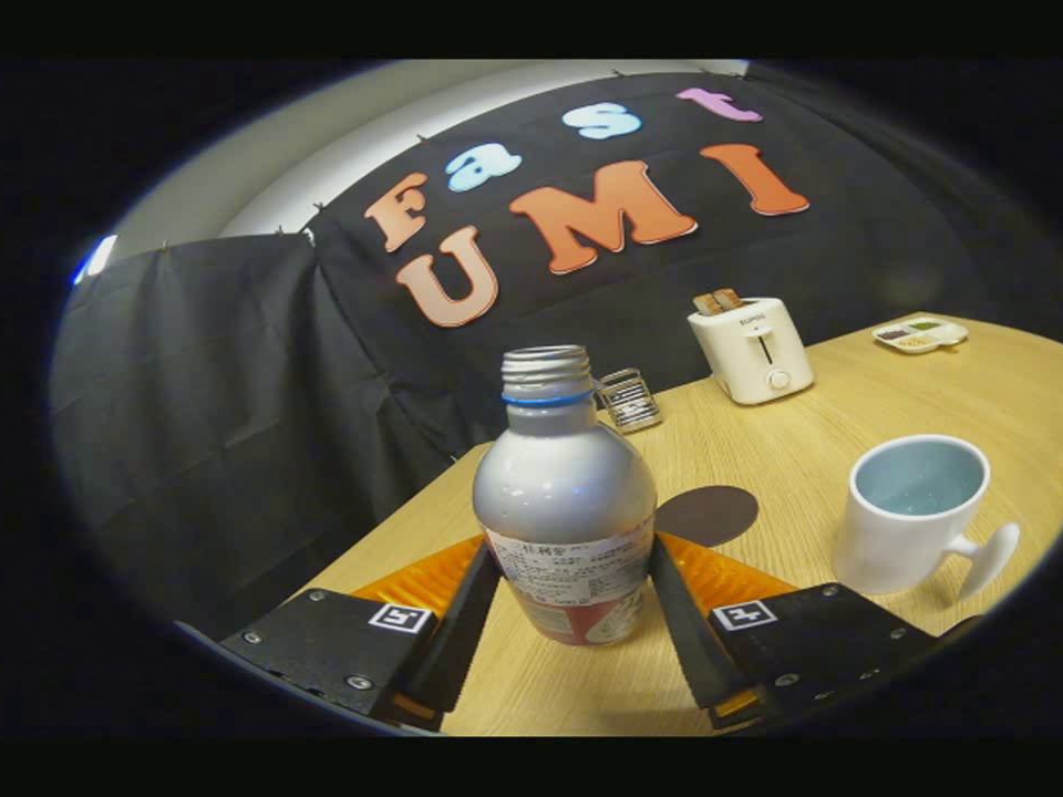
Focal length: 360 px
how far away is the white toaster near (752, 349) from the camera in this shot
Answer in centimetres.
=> From the viewpoint of this photo, the white toaster near (752, 349) is 40.7 centimetres away.
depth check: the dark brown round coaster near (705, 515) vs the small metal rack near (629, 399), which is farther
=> Checking the dark brown round coaster near (705, 515) against the small metal rack near (629, 399), the farther from the camera turns out to be the small metal rack.
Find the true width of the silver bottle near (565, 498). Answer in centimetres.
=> The physical width of the silver bottle near (565, 498) comes out to 5.8 centimetres.
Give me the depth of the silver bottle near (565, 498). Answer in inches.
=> In camera coordinates, the silver bottle near (565, 498) has a depth of 3.9 inches.
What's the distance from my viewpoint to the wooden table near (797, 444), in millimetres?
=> From the lens, the wooden table near (797, 444) is about 295 millimetres away.
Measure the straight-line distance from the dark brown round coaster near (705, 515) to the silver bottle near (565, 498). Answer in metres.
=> The vector from the dark brown round coaster near (705, 515) to the silver bottle near (565, 498) has a length of 0.213 metres.
